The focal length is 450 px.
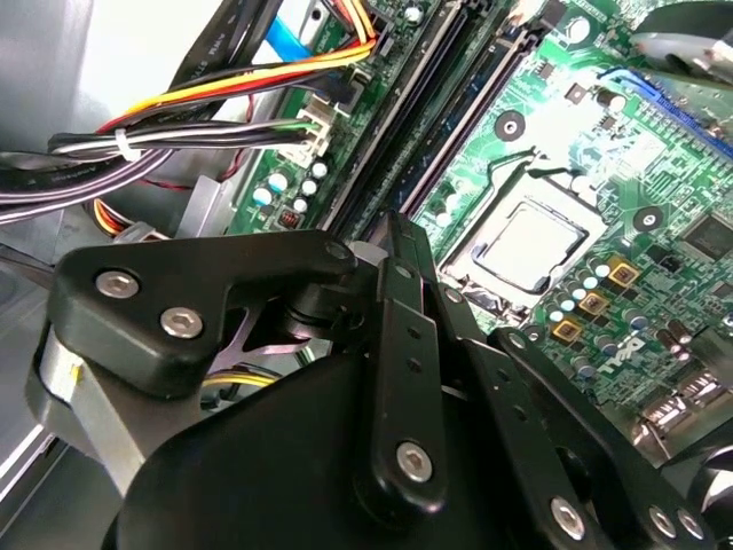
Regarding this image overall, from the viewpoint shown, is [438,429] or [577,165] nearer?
[438,429]

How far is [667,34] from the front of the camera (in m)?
0.119

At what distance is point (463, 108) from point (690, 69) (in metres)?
0.070

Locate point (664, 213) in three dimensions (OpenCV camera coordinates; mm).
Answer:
(128, -25, 192)

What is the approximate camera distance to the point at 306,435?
0.067 meters

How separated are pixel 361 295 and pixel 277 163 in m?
0.099

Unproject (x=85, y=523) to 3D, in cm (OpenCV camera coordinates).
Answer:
(-12.3, 11.1, 19.8)

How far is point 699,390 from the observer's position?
0.755ft

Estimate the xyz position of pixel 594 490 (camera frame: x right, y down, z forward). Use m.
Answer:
(0.045, 0.043, 0.088)

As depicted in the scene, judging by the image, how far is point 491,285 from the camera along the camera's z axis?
0.209 metres

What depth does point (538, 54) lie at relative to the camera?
16.4cm

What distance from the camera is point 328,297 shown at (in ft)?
0.358

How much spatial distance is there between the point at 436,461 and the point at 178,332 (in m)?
0.043

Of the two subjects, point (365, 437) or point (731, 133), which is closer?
point (365, 437)

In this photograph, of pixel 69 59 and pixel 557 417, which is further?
pixel 69 59

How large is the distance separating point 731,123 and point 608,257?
0.079 meters

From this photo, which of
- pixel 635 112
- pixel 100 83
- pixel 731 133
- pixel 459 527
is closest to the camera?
pixel 459 527

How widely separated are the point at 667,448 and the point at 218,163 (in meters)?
0.268

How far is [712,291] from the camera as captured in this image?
8.22 inches

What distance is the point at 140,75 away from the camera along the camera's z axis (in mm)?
193

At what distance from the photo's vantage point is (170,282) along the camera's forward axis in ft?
0.258

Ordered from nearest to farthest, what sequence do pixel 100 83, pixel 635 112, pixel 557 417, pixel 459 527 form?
pixel 459 527 → pixel 557 417 → pixel 635 112 → pixel 100 83

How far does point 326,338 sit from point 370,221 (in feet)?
0.300
